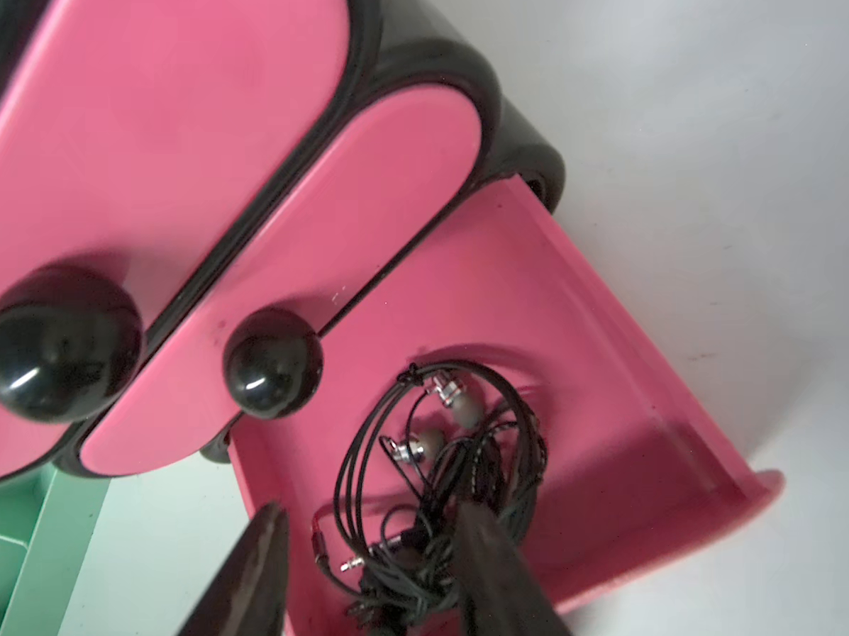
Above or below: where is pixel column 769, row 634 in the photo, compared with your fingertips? Below.
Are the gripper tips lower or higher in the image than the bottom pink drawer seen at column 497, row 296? Lower.
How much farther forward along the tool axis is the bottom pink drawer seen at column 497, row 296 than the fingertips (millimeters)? 106mm.
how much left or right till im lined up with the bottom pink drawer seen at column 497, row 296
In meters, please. Right 0.05m.
